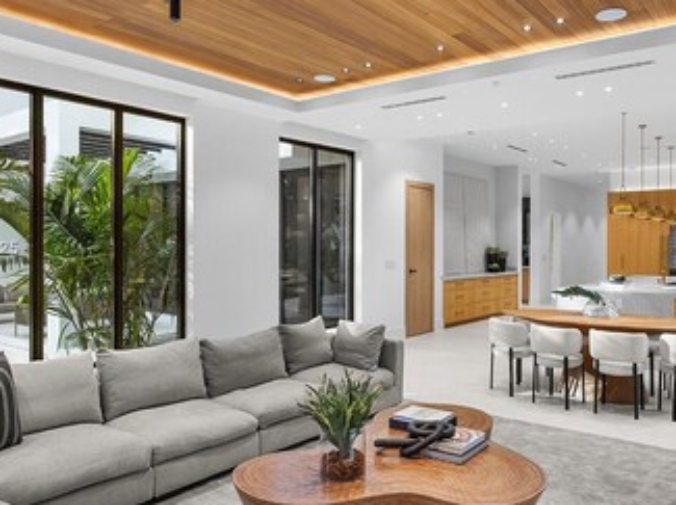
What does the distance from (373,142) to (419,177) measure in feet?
3.84

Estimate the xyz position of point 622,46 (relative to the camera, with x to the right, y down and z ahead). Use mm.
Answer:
(2174, -1567, 4544)

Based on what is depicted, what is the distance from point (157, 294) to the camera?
644 centimetres

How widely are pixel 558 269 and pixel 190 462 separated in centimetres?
1193

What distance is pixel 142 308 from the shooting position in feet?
20.7

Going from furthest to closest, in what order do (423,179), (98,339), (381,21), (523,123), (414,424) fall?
(423,179), (523,123), (98,339), (381,21), (414,424)

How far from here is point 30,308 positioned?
551 centimetres

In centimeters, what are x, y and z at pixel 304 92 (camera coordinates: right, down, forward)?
(-32, -172, 688)

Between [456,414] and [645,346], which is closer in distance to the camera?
[456,414]

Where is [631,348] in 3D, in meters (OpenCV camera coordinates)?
(2.42, 0.79, 4.91)

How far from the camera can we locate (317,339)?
203 inches

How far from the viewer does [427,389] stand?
6.24 m

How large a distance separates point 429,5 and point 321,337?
2669 millimetres

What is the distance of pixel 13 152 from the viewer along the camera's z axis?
5449mm

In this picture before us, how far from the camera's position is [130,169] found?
624 cm

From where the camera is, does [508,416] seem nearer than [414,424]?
No

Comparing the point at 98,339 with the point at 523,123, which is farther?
the point at 523,123

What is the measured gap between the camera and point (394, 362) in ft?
17.1

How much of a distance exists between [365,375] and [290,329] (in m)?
0.71

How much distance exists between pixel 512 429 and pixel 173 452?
2.56 meters

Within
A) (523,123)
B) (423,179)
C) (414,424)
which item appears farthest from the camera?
(423,179)

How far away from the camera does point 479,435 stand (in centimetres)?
329

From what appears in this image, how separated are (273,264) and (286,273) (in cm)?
80
